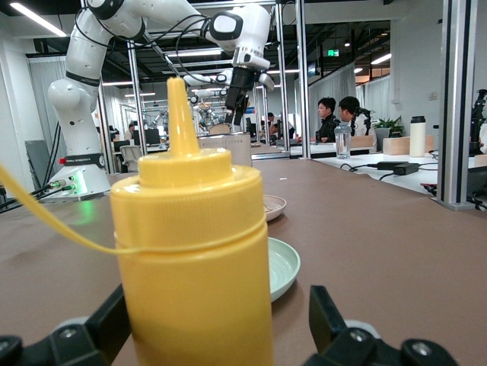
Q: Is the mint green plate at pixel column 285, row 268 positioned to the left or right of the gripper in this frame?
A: Right.
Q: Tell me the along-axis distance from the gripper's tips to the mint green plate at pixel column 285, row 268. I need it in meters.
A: About 0.192 meters.
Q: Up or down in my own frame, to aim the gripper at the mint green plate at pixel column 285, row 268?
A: Down.
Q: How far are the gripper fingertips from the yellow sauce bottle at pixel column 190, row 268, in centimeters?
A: About 7.5 centimeters.
